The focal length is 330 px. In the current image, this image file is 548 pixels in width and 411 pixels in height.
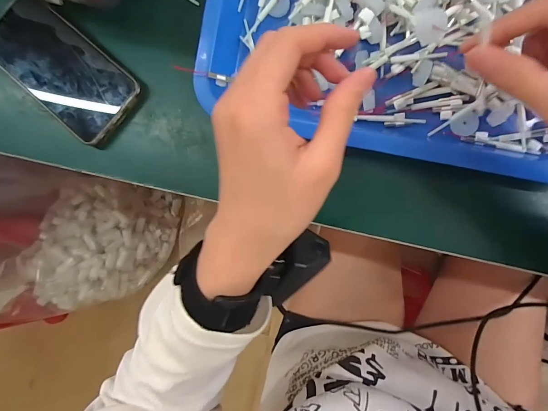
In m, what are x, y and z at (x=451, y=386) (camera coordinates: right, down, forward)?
(0.192, 0.193, 0.351)

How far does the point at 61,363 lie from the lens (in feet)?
4.20

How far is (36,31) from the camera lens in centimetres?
34.1

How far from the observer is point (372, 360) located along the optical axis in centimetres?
35.8

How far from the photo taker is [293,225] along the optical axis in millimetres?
172

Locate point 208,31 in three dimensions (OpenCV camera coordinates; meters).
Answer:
(-0.053, -0.146, 0.274)

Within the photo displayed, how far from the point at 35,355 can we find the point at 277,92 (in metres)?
1.45

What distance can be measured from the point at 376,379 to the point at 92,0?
477 mm

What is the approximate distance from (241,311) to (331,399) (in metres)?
0.13

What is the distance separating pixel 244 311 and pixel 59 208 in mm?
974

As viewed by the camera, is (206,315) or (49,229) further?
(49,229)

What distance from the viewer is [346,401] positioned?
0.908 feet

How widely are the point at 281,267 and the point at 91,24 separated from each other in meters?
0.31

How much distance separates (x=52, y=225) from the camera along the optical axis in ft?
3.13

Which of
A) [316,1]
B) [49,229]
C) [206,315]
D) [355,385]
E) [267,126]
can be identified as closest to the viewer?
[267,126]

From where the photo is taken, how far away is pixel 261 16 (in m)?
0.28

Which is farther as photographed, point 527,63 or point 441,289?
point 441,289

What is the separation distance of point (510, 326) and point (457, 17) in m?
0.38

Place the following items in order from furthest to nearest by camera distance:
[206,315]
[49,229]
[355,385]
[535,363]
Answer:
[49,229]
[535,363]
[355,385]
[206,315]

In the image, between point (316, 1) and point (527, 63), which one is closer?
point (527, 63)

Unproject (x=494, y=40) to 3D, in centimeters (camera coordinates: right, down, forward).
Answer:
(12.0, -9.0, 16.2)

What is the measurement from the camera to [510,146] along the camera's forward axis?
0.793 feet

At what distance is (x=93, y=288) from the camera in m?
0.89
